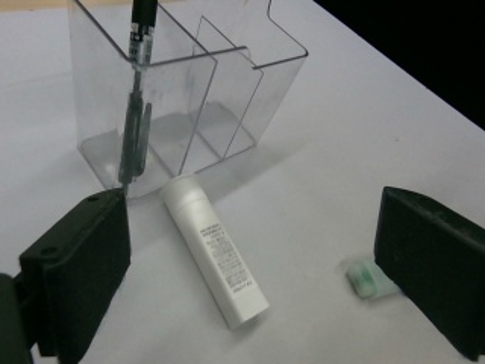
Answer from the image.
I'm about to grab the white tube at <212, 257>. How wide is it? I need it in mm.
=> around 23 mm
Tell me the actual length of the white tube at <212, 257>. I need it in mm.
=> around 87 mm
